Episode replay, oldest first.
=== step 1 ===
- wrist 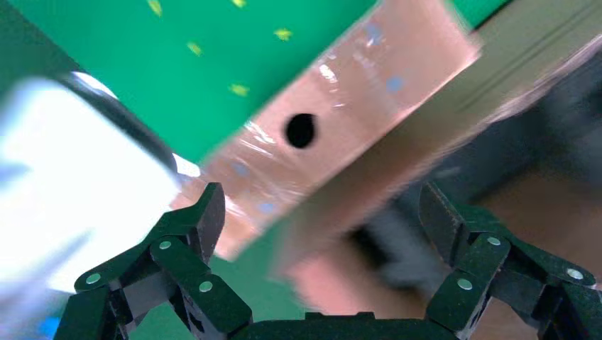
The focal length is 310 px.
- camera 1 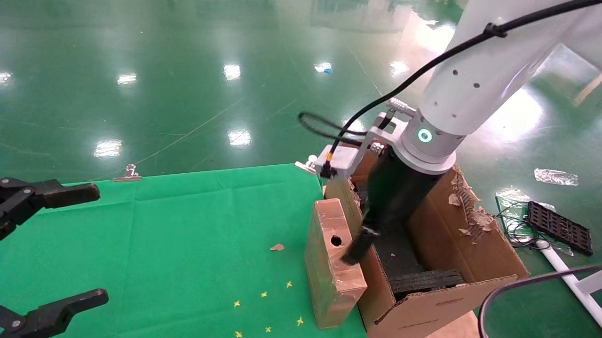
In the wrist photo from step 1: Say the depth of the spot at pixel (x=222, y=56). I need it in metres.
0.403
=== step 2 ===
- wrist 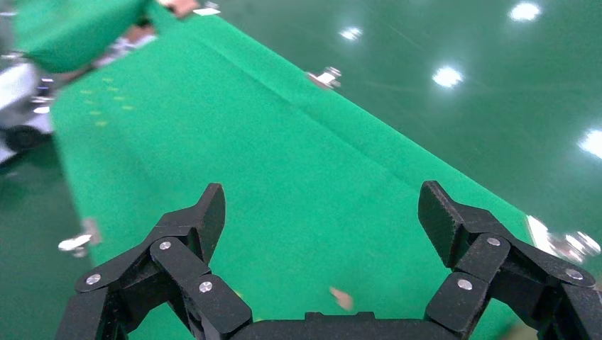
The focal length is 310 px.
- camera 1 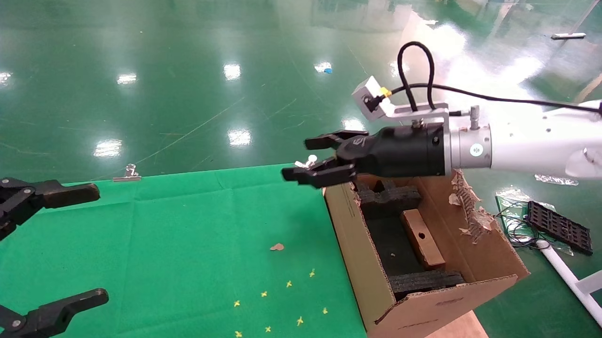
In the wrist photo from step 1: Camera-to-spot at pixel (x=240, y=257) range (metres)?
0.519
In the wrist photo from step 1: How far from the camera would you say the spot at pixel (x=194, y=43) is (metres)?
0.400
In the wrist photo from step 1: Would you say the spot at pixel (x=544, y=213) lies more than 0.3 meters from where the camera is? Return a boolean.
True
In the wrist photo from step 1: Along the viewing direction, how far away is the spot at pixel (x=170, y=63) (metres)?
0.413
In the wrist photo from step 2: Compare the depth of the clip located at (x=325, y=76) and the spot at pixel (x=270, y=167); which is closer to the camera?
spot at pixel (x=270, y=167)
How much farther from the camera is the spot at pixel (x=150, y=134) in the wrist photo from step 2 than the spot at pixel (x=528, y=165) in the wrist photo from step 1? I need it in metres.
0.310
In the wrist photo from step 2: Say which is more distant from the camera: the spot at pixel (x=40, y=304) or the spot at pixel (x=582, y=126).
spot at pixel (x=40, y=304)
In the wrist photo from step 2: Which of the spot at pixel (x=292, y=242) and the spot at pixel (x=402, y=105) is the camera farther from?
spot at pixel (x=402, y=105)
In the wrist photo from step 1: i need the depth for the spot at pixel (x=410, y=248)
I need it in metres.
0.415
